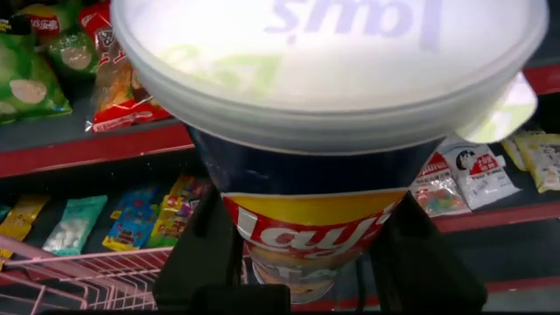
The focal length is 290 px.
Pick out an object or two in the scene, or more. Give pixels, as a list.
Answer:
- dark blue chip can (324, 131)

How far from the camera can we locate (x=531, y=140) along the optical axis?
0.787 meters

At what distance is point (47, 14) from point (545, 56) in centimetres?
85.0

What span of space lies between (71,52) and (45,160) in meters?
0.239

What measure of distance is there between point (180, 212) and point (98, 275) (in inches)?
10.36

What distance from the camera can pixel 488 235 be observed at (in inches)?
41.07

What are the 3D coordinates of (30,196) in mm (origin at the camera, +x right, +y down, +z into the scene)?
(-881, 125, 987)

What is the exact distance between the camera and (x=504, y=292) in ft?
3.096

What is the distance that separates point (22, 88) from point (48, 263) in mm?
329

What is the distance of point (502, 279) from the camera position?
0.961 m

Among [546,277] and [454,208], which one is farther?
[546,277]

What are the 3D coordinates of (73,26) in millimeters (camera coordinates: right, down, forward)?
(-414, -268, 562)

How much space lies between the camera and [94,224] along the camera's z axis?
86.9cm

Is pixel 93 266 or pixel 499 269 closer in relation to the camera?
pixel 93 266

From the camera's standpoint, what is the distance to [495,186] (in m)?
0.720

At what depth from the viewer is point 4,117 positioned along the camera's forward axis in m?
0.555

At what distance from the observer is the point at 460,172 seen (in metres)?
0.745

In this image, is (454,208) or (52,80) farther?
(454,208)
